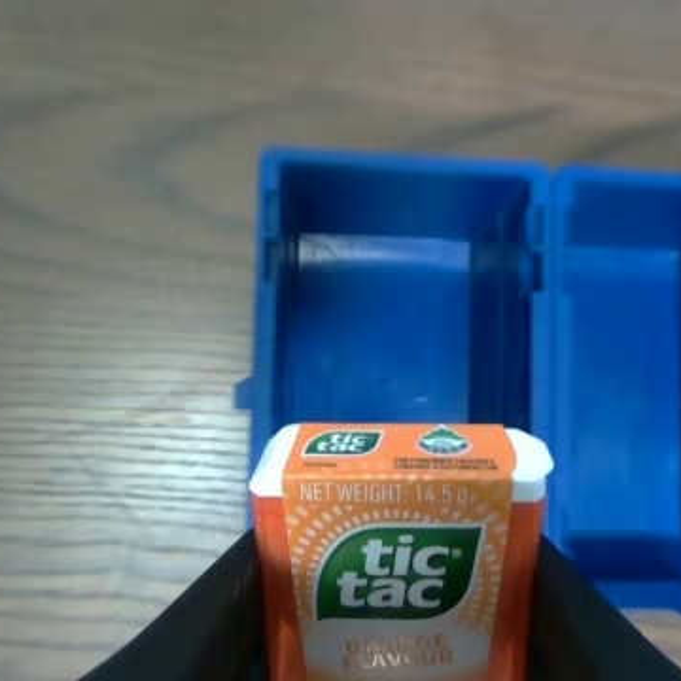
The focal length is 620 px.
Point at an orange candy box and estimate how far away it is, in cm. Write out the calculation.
Pixel: (401, 511)
Edges: (260, 552), (538, 552)
Size in pixels = 538 - 260 = 278 px
True size ≈ 3.2 cm
Depth = focal length × true size / size in pixels = 620 × 3.2 / 278 = 7.1 cm
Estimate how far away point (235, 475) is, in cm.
27.2
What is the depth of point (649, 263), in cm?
29.4
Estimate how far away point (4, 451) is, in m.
0.265
